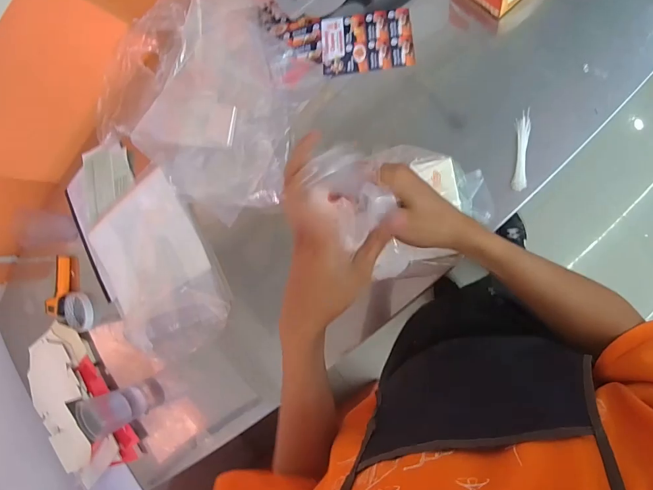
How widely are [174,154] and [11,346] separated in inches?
33.92

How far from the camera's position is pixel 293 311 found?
35.5 centimetres

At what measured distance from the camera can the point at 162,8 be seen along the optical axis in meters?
0.60

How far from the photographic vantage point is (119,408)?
2.254ft

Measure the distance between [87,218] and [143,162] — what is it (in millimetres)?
207

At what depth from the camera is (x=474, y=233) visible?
1.192 feet

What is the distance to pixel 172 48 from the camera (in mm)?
678

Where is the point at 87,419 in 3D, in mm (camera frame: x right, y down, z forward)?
(-480, 349, 653)

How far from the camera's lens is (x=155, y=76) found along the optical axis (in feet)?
2.28

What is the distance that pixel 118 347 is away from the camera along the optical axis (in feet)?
2.56

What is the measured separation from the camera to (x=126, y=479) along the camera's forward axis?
0.79 metres

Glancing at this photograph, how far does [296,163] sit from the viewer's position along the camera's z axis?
1.129ft

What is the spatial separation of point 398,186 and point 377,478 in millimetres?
248

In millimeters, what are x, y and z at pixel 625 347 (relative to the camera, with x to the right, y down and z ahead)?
(272, 100, 293)

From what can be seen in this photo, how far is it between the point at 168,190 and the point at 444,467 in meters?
0.62

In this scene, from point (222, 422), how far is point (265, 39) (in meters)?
0.69

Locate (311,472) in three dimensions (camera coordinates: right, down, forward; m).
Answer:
(-0.020, 0.232, 0.370)
